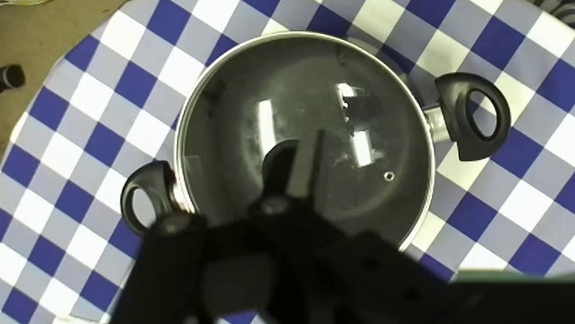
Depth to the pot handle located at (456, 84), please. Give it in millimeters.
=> 474
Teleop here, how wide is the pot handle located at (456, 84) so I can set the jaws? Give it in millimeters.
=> 56
